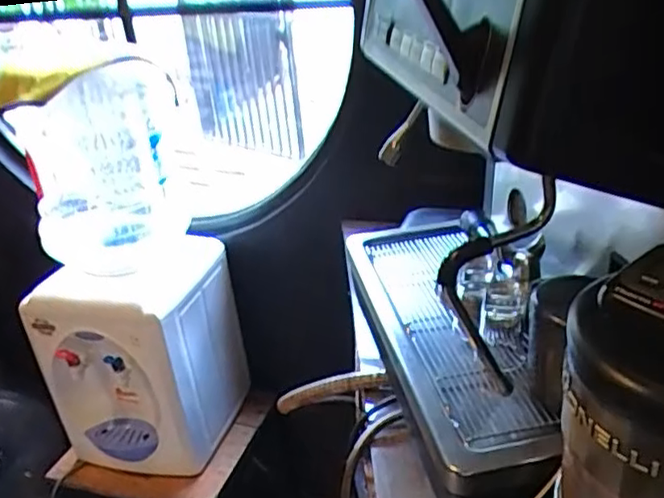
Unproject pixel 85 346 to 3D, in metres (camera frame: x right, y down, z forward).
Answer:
(-0.457, 0.182, 1.190)

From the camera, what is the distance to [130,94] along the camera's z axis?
1.17 meters

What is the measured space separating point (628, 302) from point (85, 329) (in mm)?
1069

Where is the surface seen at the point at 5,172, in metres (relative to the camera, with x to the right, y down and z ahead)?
(-0.693, -0.164, 1.368)

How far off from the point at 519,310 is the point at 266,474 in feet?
4.48

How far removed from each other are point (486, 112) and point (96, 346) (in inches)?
38.94

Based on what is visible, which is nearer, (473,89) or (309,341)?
(473,89)

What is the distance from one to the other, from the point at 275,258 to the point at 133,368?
383mm

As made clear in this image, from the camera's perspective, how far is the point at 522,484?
46.4 centimetres

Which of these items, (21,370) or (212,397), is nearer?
(212,397)

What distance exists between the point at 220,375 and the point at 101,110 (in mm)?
590

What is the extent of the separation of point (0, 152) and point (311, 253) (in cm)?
68.1

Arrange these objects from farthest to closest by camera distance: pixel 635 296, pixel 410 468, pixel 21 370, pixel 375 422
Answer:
1. pixel 21 370
2. pixel 375 422
3. pixel 410 468
4. pixel 635 296

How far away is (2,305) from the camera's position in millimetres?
1554

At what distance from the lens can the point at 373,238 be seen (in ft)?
2.59

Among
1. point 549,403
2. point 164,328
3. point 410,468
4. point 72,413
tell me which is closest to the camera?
point 549,403

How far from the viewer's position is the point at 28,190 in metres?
1.34

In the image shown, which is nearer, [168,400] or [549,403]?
[549,403]

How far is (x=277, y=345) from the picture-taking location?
4.783 feet

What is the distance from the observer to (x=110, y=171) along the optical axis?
1.25 metres

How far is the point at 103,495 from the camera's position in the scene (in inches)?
52.25

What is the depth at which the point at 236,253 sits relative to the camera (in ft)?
4.80

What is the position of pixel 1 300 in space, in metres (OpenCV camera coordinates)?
(-0.803, 0.124, 1.566)
